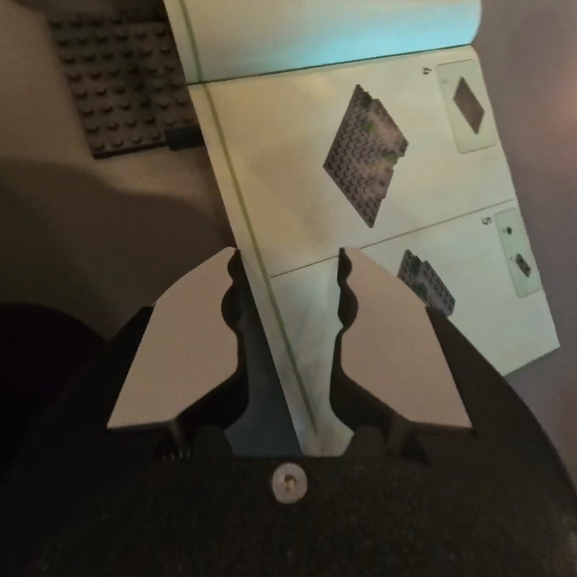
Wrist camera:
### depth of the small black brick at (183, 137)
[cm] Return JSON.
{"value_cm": 14.0}

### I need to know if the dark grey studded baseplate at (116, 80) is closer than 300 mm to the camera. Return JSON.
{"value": true}

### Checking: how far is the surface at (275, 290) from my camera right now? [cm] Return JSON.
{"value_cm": 15.4}

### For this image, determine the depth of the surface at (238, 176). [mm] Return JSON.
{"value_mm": 148}

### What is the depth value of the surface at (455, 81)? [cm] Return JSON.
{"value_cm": 17.8}

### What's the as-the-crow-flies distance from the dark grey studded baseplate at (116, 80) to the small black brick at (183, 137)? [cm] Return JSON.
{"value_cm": 3.8}

